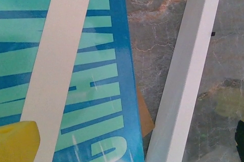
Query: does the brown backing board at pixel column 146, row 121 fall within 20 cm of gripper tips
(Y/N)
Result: Y
